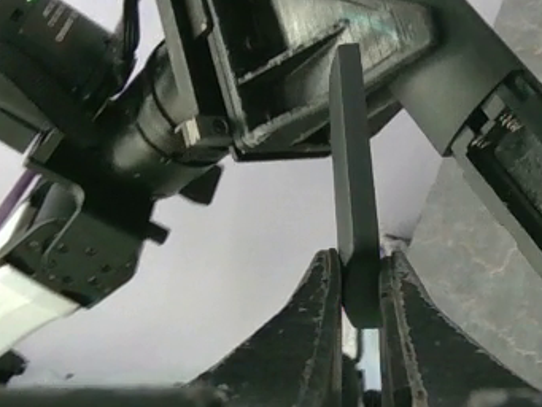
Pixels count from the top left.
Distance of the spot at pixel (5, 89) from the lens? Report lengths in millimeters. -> 310 millimeters
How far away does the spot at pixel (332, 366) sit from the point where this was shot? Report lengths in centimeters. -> 8.6 centimeters
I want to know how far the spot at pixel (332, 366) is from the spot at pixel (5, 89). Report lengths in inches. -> 10.4 inches
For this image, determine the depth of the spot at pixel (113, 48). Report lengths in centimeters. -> 31.5 centimeters
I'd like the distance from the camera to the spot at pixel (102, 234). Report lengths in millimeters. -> 364 millimeters
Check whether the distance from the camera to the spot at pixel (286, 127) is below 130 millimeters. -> no
